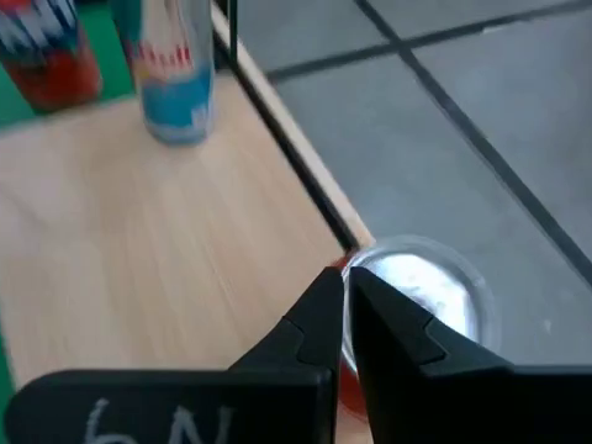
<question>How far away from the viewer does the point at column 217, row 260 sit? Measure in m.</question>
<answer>0.254 m.</answer>
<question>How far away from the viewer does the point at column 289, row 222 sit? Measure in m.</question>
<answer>0.272 m.</answer>
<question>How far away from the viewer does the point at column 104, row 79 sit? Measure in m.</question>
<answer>0.370 m.</answer>
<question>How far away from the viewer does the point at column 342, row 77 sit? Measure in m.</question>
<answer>1.615 m.</answer>
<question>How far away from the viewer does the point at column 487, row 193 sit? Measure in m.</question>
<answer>1.413 m.</answer>
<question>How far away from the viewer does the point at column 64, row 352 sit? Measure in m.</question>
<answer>0.220 m.</answer>
